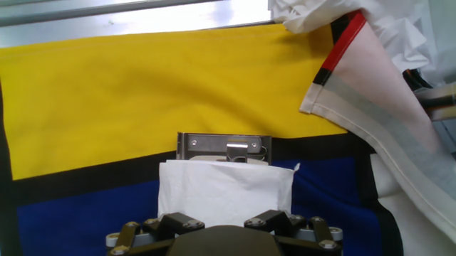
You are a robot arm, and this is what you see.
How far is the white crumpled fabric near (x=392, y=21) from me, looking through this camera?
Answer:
344 mm.
